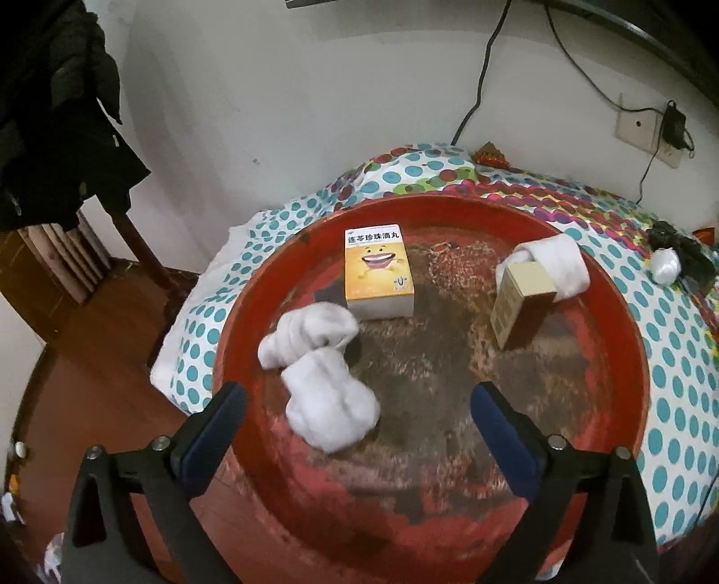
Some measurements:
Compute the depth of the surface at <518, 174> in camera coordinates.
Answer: 36.1 centimetres
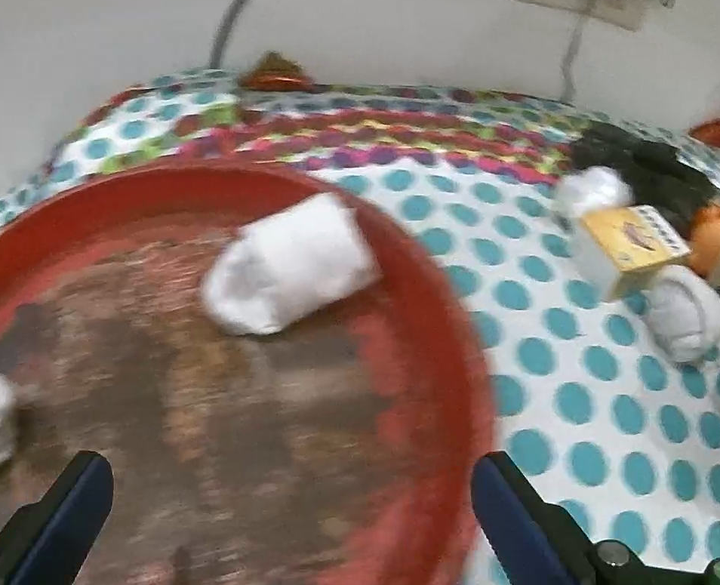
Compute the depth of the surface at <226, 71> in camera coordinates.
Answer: 43.3 centimetres
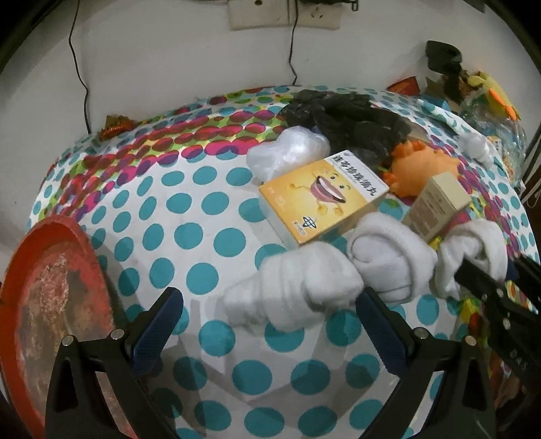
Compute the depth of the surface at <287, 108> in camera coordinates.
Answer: 19.6 centimetres
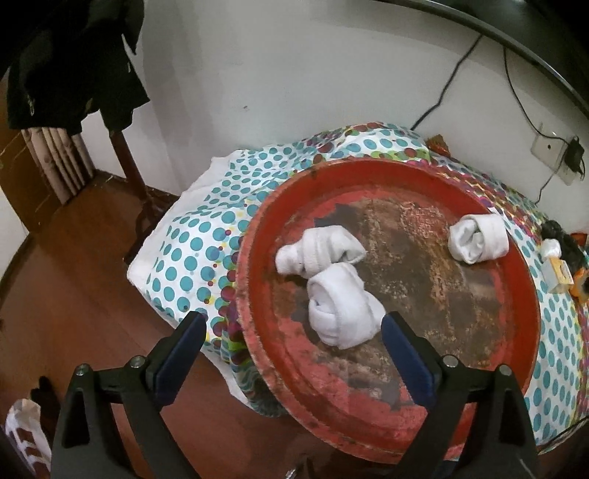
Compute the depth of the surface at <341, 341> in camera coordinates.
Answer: 13.8 centimetres
